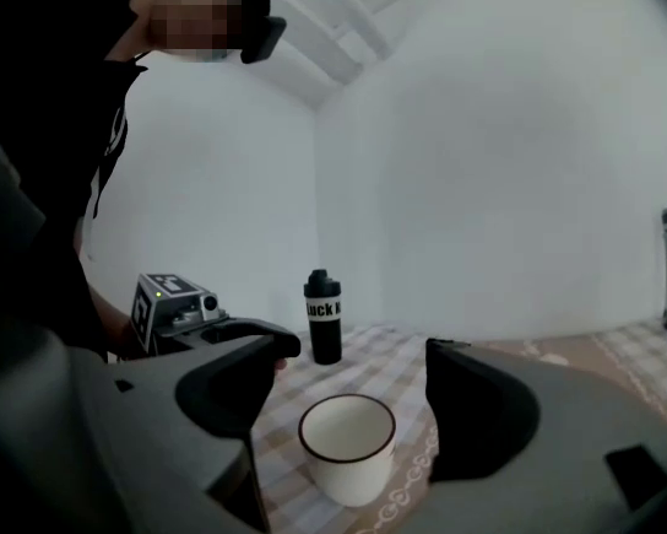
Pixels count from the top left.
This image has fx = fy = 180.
* **point (352, 208) observed depth:** 26.4 inches.
* **straight-line distance point (394, 219) to point (336, 321):** 14.2 inches.
* **point (190, 237) depth (from camera):** 18.8 inches.
* **point (405, 221) z-depth:** 20.9 inches.
* **farther from lens, point (394, 219) or point (297, 124):** Point (297, 124).
